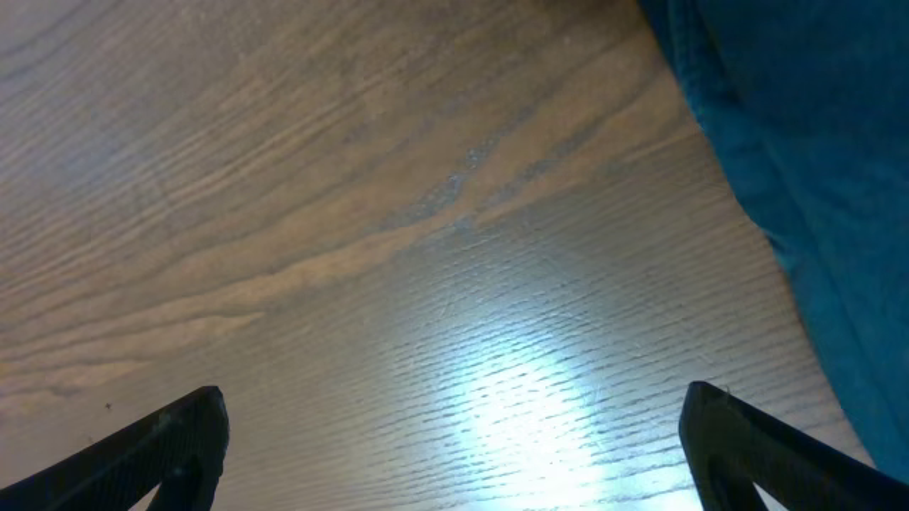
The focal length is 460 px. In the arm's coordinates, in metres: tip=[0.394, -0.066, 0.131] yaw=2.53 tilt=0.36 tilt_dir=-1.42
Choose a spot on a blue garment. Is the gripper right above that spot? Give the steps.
Blue garment: pixel (790, 66)
Where the gripper would land: (523, 277)
Error right in the image ≈ 0.099 m
Error up in the image ≈ 0.091 m
Image right, in the arm's axes = (cos(yaw), sin(yaw)) = (cos(2.53), sin(2.53)) = (-0.819, 0.574)
Image up, in the arm's axes = (-sin(yaw), cos(yaw)) = (-0.574, -0.819)
Move = error right * image right + error up * image up = 0.099 * (-0.819, 0.574) + 0.091 * (-0.574, -0.819) = (-0.133, -0.018) m
Goal = tip + move = (0.394, -0.066) + (-0.133, -0.018) = (0.261, -0.084) m
Distance to move = sqrt((-0.133)^2 + (-0.018)^2) = 0.134 m
Lined up (within 0.02 m)? 0.134 >= 0.02, so no
